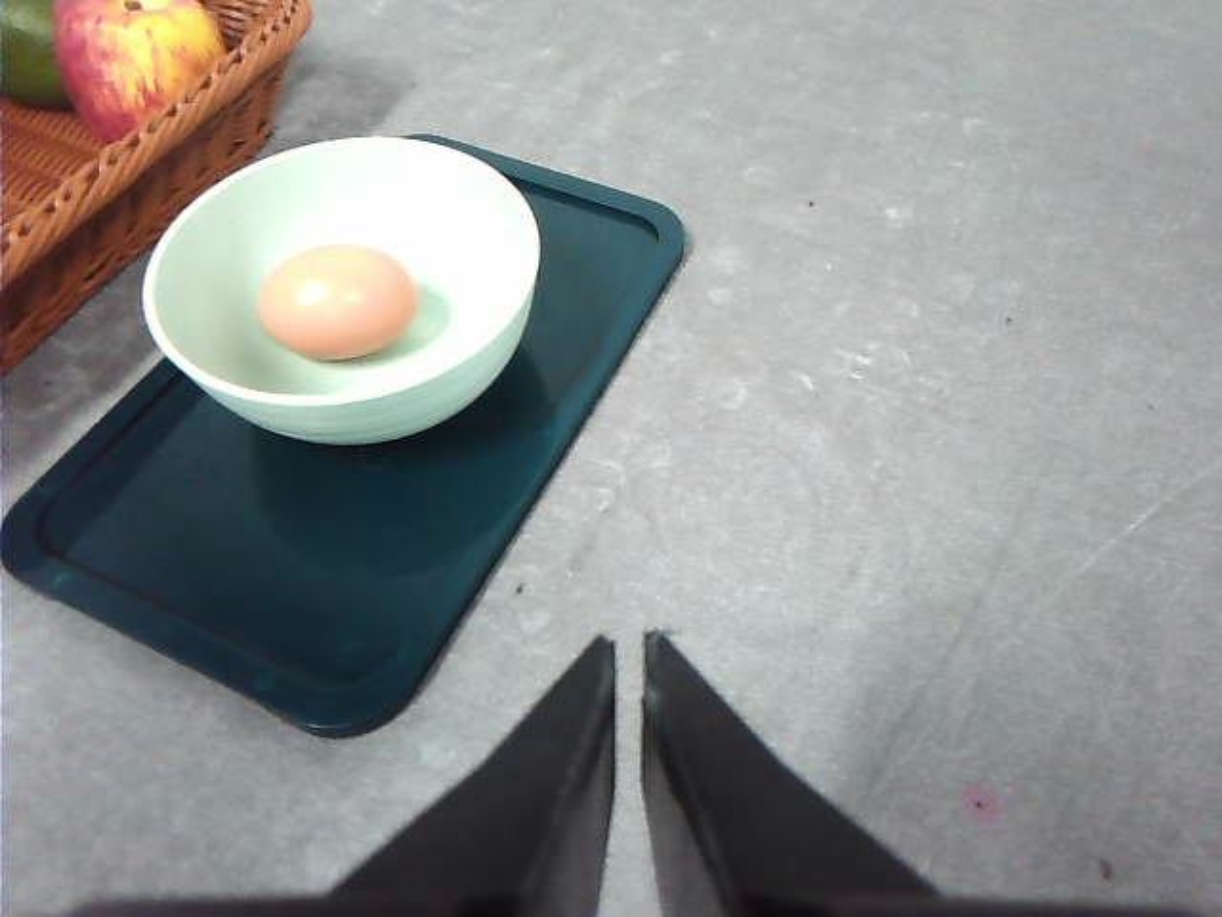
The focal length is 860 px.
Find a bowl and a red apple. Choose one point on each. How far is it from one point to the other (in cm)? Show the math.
Bowl: pixel (422, 201), depth ≈ 34.3 cm
Red apple: pixel (128, 56), depth ≈ 36.0 cm
Offset across the image ≈ 14.3 cm
Depth offset = 36.0 - 34.3 = 1.7 cm
Distance = √(offset across the image² + depth offset²) = √(14.3² + 1.7²) = 14.4 cm
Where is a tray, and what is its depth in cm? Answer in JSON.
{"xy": [308, 574], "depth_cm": 29.6}
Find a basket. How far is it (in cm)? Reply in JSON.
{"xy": [90, 201], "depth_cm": 31.6}
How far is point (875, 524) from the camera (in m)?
0.314
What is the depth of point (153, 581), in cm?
29.4
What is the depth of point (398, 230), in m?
0.349
